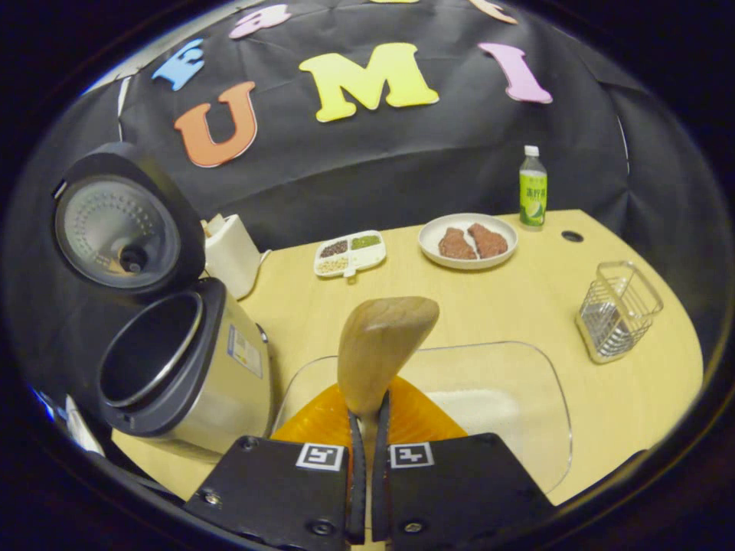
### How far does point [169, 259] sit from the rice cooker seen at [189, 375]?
The distance is about 7.2in.

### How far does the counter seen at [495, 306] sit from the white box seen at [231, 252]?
The distance is about 20.1in.

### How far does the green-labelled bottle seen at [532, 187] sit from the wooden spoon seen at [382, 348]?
The distance is about 20.4in.

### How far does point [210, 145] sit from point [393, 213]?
The distance is about 25.8in.

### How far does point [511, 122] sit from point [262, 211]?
The distance is about 33.0in.

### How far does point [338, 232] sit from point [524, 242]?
The distance is about 20.7in.

